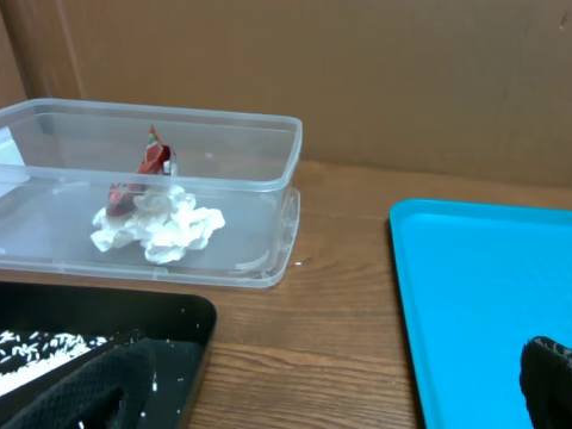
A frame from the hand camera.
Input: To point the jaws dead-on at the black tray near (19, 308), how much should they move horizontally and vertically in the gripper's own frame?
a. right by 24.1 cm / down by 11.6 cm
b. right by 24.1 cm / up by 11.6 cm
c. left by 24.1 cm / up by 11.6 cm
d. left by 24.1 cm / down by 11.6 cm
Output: d
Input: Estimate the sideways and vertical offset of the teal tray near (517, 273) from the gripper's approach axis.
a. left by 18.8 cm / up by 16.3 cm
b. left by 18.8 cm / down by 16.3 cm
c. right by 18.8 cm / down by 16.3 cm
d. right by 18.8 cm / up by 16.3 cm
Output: c
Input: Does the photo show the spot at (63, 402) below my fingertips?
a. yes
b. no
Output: a
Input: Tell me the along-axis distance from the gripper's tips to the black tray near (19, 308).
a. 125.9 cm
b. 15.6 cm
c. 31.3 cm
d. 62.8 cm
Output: b
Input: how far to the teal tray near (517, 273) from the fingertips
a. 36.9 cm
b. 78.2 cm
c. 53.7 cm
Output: a
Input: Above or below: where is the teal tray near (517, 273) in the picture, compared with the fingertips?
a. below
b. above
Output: b
